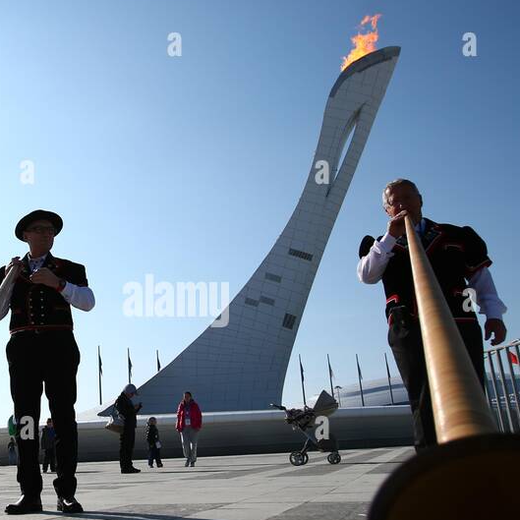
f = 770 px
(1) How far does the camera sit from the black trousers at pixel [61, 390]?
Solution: Estimated at 4.96 metres.
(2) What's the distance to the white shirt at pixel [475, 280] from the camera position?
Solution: Estimated at 4.04 metres.
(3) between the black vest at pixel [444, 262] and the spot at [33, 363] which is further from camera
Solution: the spot at [33, 363]
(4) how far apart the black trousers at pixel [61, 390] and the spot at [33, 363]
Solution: 0.25 metres or so.
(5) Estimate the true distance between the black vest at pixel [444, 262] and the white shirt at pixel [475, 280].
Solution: Straight line: 0.24 metres.
